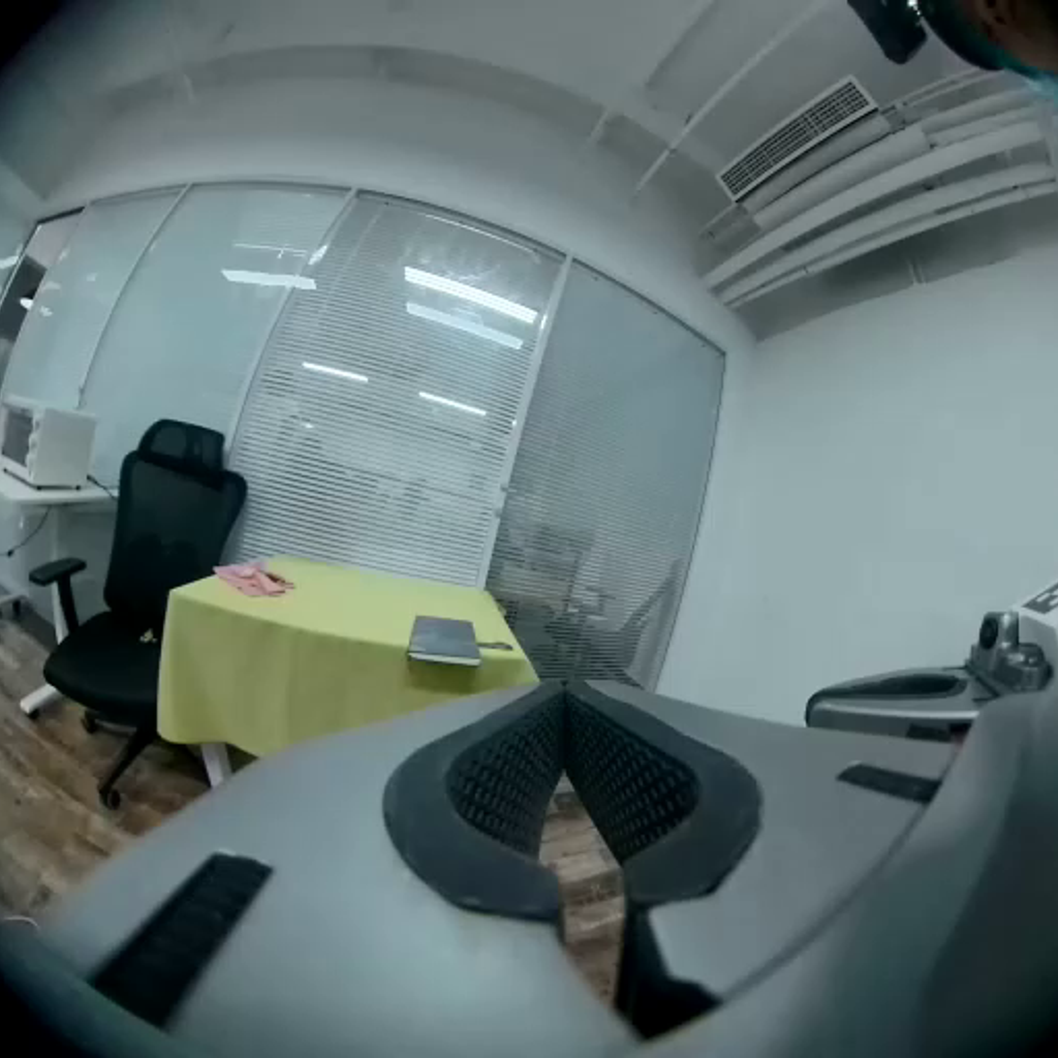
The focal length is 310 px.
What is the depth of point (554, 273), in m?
1.234
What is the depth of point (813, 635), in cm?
115.8
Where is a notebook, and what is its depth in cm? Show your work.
Pixel: (445, 641)
Edges: (411, 637), (475, 644)
Size in pixels = √((475 − 411)² + (644 − 637)²) = 64 px
Actual size ≈ 13.3 cm
Depth = focal length × actual size ÷ size in pixels = 310 × 13.3 ÷ 64 = 64.4 cm
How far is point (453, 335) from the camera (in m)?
1.095
